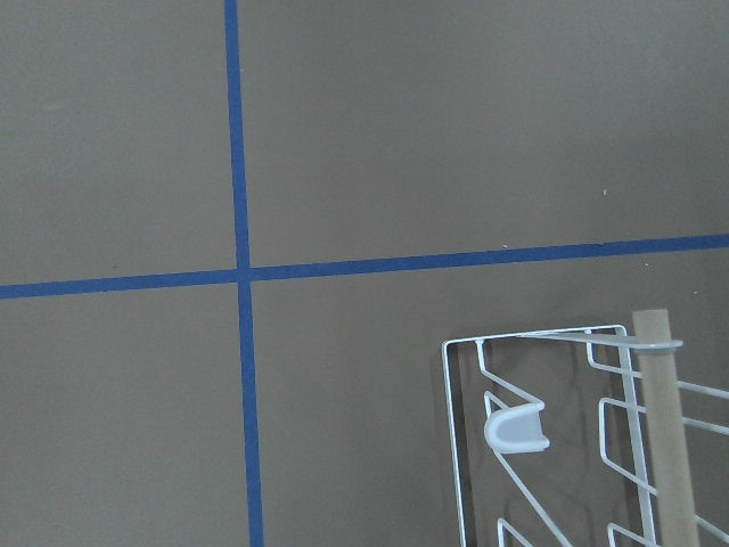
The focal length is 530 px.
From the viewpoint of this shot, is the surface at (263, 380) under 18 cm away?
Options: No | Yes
No

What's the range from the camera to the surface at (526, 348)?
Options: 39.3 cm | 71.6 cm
39.3 cm

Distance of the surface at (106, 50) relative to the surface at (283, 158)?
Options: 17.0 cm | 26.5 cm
17.0 cm

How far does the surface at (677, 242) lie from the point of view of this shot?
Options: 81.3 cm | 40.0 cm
40.0 cm

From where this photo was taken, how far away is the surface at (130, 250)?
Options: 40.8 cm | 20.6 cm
40.8 cm

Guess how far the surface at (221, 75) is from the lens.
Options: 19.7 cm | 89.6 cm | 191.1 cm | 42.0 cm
42.0 cm

